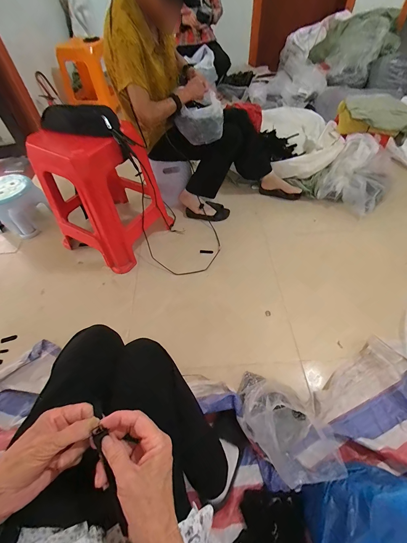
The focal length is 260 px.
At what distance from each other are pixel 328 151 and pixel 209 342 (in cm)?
109.5

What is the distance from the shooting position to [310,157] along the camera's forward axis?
1.25 meters

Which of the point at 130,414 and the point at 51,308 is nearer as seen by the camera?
the point at 130,414

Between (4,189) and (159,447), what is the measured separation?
4.017 feet

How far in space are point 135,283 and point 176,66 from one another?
0.95 m

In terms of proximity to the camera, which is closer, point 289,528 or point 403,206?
point 289,528

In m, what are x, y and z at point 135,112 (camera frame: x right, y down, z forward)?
(-0.277, -0.646, 1.036)

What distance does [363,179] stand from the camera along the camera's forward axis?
47.26 inches

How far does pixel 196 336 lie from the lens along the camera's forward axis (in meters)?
0.93

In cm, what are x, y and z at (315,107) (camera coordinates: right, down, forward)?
(83.7, -122.7, 190.7)

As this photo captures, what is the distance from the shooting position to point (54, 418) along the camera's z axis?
0.33 metres

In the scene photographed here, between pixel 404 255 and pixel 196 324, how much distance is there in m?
0.93

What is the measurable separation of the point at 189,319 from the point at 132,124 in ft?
2.72

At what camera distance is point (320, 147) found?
132.1 centimetres

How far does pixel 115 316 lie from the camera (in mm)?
976

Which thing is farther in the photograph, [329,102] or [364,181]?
[329,102]

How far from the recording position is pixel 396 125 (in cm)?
128.1

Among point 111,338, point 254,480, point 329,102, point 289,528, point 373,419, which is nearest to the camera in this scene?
point 111,338

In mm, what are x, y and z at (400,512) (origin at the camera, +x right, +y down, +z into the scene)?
(399, 488, 517)

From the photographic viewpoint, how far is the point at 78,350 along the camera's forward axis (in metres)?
0.48

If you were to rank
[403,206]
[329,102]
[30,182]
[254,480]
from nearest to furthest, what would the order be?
[254,480], [30,182], [403,206], [329,102]

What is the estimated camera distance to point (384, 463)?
0.66 metres

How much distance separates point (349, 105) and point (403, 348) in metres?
1.27
